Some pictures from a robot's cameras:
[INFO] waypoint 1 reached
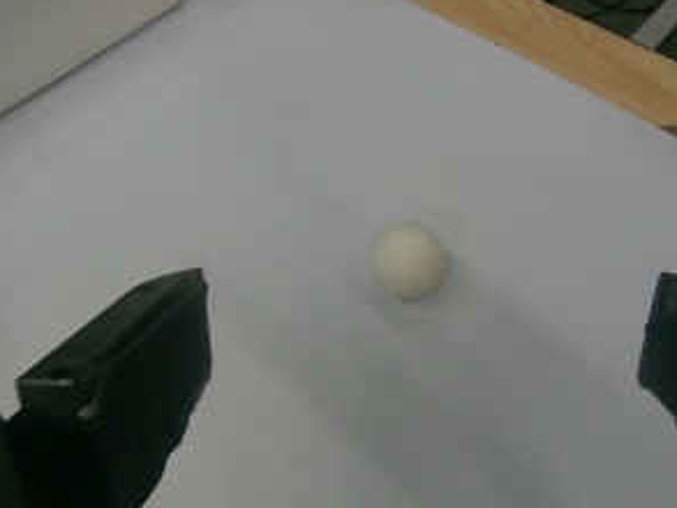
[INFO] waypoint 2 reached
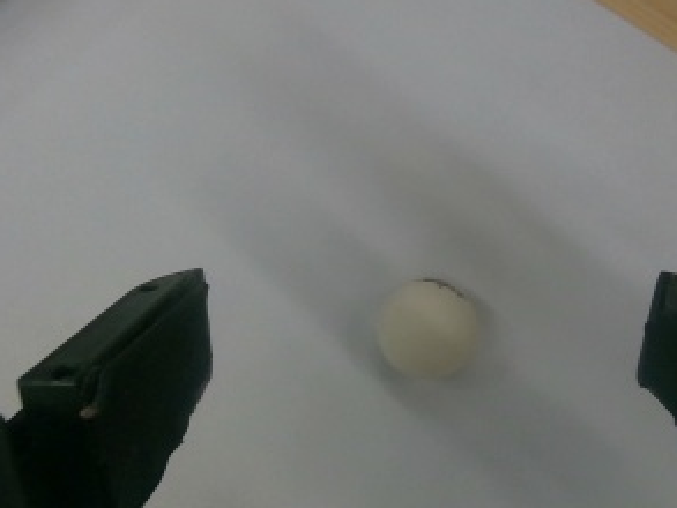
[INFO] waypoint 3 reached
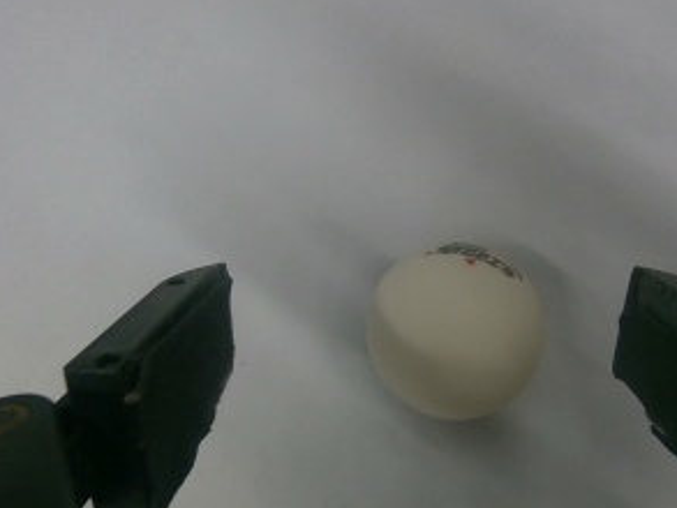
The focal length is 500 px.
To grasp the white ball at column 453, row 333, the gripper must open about 37 millimetres.
